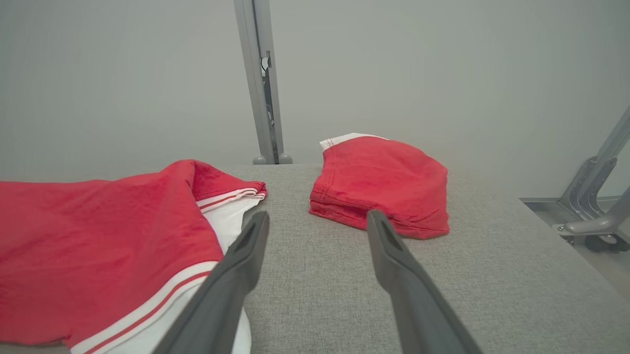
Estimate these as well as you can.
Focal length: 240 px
From the viewpoint of this photo, the spot at (131, 127) is 64.1cm away.
From the viewpoint of this photo, the spot at (377, 132) is 67.4cm away.
From the viewpoint of this photo, the spot at (52, 147) is 66.3cm away.
From the viewpoint of this photo, the spot at (342, 220) is 27.2cm away.
From the viewpoint of this photo, the spot at (443, 241) is 25.2cm away.
From the viewpoint of this photo, the spot at (387, 247) is 8.2cm away.
The spot at (443, 241) and the spot at (342, 220) are 10.7cm apart.
